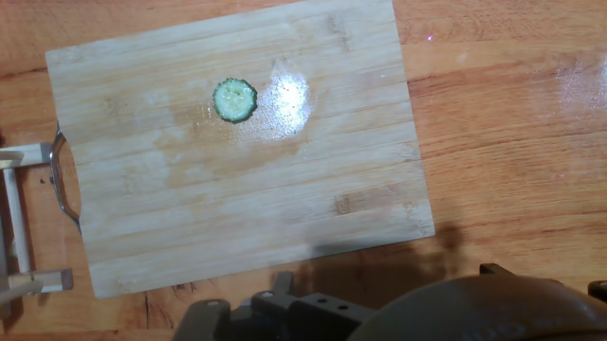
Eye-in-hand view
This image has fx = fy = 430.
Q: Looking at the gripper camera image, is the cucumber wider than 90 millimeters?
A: Nope.
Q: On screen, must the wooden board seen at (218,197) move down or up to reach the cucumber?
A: up
